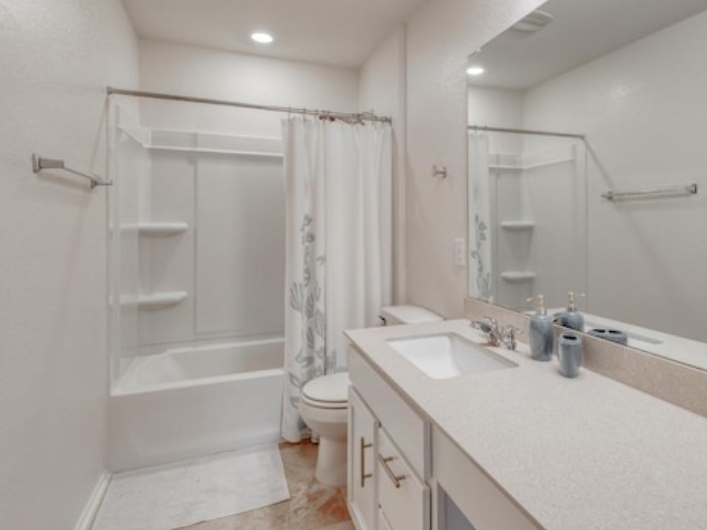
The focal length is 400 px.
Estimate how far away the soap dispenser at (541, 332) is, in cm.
130.4
